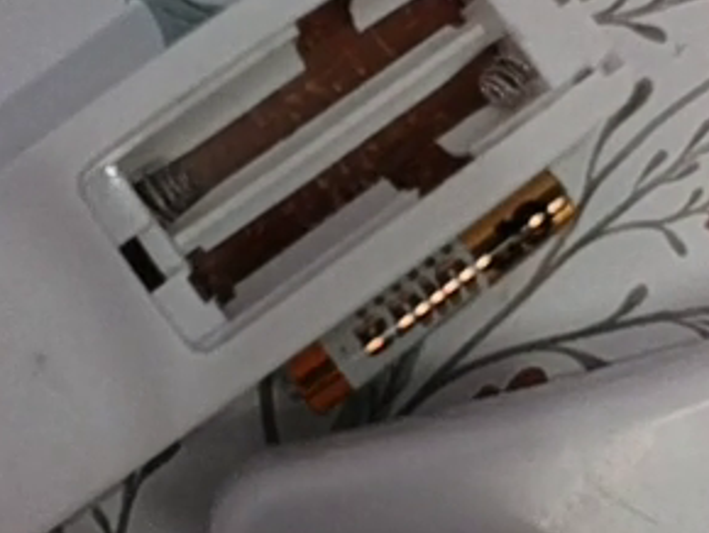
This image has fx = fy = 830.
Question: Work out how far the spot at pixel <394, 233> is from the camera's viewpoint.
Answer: 91mm

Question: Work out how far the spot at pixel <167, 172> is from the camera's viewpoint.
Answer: 93mm

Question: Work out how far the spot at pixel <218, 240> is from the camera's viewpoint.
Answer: 98mm

